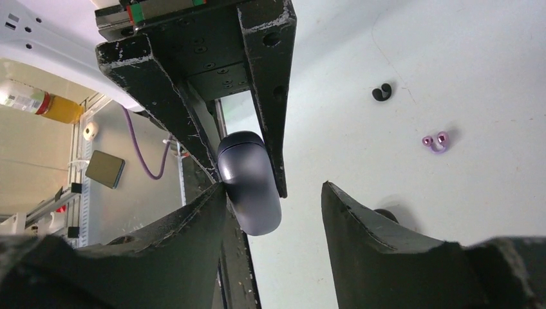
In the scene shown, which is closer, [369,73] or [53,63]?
[53,63]

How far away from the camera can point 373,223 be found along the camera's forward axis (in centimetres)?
8.8

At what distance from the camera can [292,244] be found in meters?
0.411

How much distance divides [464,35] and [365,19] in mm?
147

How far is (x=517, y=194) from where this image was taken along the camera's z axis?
11.65 inches

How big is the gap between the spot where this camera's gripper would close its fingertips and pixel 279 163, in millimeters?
21

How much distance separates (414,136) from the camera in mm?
364

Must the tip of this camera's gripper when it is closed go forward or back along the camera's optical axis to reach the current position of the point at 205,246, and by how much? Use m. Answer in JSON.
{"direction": "back", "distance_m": 0.053}

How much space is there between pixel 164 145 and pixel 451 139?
544 mm

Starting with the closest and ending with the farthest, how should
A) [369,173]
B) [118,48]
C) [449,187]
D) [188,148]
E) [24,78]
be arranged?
[118,48] → [188,148] → [449,187] → [369,173] → [24,78]

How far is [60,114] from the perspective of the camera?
0.838m

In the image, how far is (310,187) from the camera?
1.376 ft

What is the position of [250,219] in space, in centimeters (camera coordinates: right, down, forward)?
(-1.3, 3.4, 14.8)

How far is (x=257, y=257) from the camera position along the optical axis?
43.4cm

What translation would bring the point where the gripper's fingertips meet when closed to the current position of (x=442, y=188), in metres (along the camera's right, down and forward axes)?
(0.202, 0.023, 0.182)

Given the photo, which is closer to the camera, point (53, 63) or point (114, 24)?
point (114, 24)

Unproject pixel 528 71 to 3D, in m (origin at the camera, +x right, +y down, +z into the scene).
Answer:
(0.294, -0.097, 0.319)

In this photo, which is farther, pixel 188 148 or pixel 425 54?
pixel 425 54

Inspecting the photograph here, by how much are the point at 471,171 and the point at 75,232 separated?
0.852 metres

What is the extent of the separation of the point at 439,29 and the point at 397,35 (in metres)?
0.054

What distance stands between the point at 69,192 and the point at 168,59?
2.665 ft

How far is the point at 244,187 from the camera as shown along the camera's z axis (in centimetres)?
14.1

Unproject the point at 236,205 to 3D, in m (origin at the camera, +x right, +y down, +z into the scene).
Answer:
(-0.020, 0.026, 0.146)

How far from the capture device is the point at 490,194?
0.307 metres

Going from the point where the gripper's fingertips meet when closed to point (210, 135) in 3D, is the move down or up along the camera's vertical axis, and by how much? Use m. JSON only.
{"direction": "up", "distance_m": 0.029}

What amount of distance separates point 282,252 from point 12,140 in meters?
1.403

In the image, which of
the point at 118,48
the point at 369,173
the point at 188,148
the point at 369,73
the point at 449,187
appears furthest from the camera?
the point at 369,73
